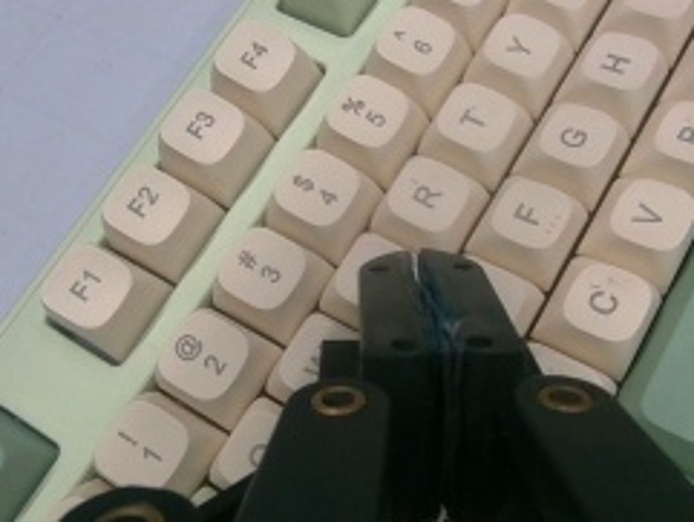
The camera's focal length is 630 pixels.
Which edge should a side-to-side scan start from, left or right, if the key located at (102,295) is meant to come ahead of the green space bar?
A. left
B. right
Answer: A
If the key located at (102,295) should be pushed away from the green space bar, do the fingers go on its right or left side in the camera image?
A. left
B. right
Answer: B
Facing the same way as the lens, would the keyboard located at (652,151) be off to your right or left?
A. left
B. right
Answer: B
